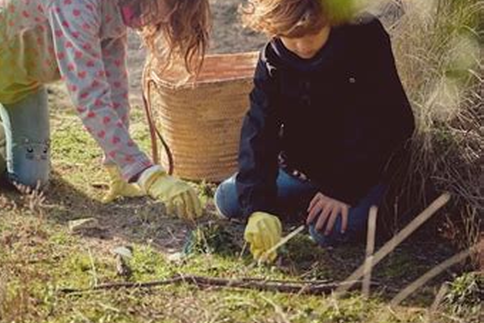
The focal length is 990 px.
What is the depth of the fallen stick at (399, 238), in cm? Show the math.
Endpoints: (337, 297), (446, 192)
Physical size ≈ 41.8 cm
Apparent size = √((446 - 337)² + (297 - 192)²) = 151 px
Depth = focal length × physical size / apparent size = 990 × 41.8 / 151 = 274.1 cm
